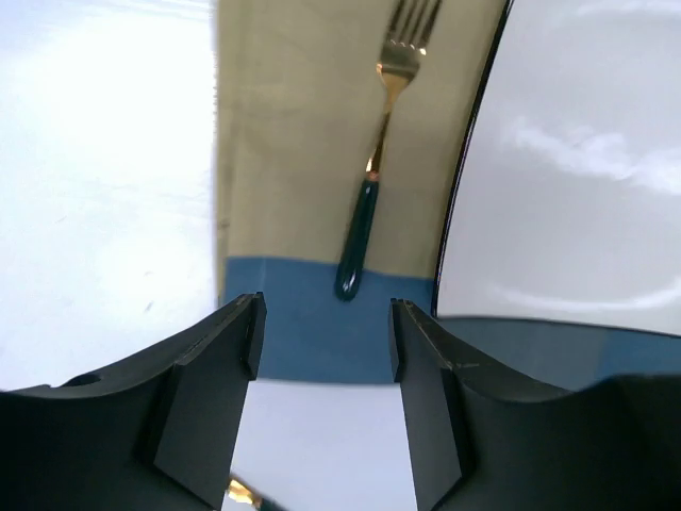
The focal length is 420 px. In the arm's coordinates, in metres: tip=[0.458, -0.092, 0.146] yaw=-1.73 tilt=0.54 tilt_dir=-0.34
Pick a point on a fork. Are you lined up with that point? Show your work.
Fork: pixel (412, 20)
Where the gripper would land: (310, 218)
Error right in the image ≈ 0.056 m
Error up in the image ≈ 0.110 m
Image right, in the arm's axes = (cos(yaw), sin(yaw)) = (cos(-1.73), sin(-1.73)) = (-0.159, -0.987)
Image up, in the arm's axes = (-sin(yaw), cos(yaw)) = (0.987, -0.159)
Move = error right × image right + error up × image up = 0.056 × (-0.159, -0.987) + 0.110 × (0.987, -0.159) = (0.100, -0.073) m
New position = tip + move = (0.458, -0.092) + (0.100, -0.073) = (0.558, -0.165) m
Length of the move = √(0.100² + (-0.073)²) = 0.124 m
Lined up (within 0.02 m)? 0.124 ≥ 0.02, so no
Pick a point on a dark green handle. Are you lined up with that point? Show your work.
Dark green handle: pixel (348, 276)
Where the gripper would land: (310, 218)
Error right in the image ≈ 0.025 m
Error up in the image ≈ -0.040 m
Image right, in the arm's axes = (cos(yaw), sin(yaw)) = (cos(-1.73), sin(-1.73)) = (-0.159, -0.987)
Image up, in the arm's axes = (-sin(yaw), cos(yaw)) = (0.987, -0.159)
Move = error right × image right + error up × image up = 0.025 × (-0.159, -0.987) + (-0.040) × (0.987, -0.159) = (-0.043, -0.018) m
New position = tip + move = (0.458, -0.092) + (-0.043, -0.018) = (0.415, -0.110) m
Length of the move = √((-0.043)² + (-0.018)²) = 0.047 m
Lined up (within 0.02 m)? 0.047 ≥ 0.02, so no
